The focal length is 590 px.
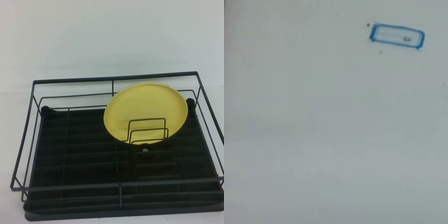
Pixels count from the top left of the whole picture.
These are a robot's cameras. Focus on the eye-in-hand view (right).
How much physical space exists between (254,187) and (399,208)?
7.7 cm

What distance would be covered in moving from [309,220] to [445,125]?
0.104 meters

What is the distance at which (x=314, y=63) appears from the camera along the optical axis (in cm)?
38.6

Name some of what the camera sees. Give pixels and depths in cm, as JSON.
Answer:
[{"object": "label", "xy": [396, 36], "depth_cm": 41.2}]

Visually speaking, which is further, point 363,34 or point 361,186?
point 363,34

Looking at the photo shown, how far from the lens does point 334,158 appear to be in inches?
12.83

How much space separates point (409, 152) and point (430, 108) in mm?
38

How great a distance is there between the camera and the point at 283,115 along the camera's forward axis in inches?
13.70

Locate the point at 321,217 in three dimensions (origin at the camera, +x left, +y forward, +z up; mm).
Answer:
(7, 292, -52)

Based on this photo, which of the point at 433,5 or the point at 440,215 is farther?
the point at 433,5

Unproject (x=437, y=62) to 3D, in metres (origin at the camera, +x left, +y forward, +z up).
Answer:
(-0.068, 0.390, 0.034)

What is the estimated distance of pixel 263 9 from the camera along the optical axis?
1.407 ft

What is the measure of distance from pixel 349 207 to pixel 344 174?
2.6 centimetres

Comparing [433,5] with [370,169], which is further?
[433,5]

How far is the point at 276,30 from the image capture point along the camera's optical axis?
41.0cm

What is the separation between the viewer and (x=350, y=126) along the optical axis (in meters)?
0.343

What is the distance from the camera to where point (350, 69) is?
0.382 meters

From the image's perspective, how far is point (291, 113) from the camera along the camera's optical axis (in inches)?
13.80
